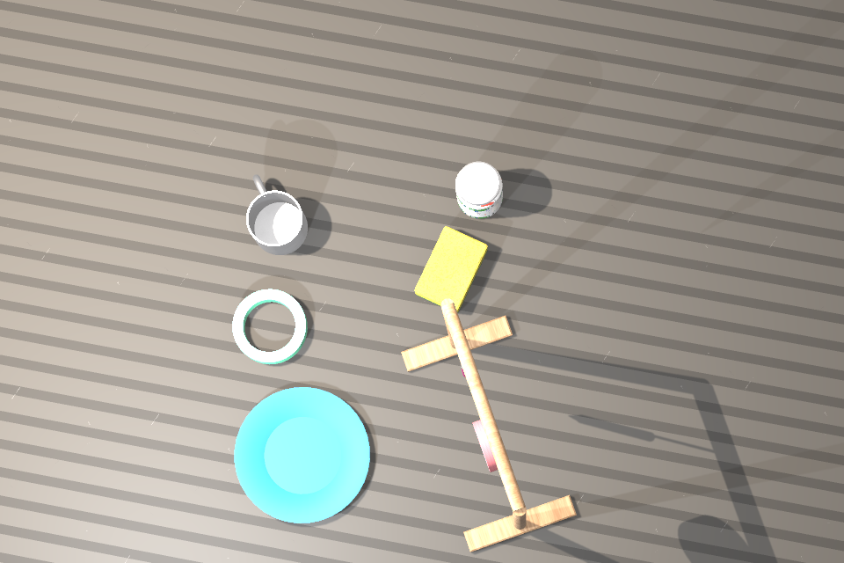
(1) Compute the depth of the mug at pixel (276, 221) in camera coordinates. A rough figure will do.
Solution: 3.4 meters
(2) Distance of the mug at pixel (276, 221) relative to the sponge at pixel (451, 268)? A rough figure will do.
Solution: 0.3 meters
(3) The jar at pixel (479, 190) to the point at (669, 7), how far? A rough figure will do.
Solution: 0.4 meters
(4) Does the jar at pixel (479, 190) sit beyond the 2 meters mark from the camera? Reply YES or NO.
Solution: YES
(5) the depth at the point at (750, 445)? A rough figure will do.
Solution: 3.4 meters
(6) what depth is the point at (398, 330) at
A rough figure will do.
Solution: 3.4 meters
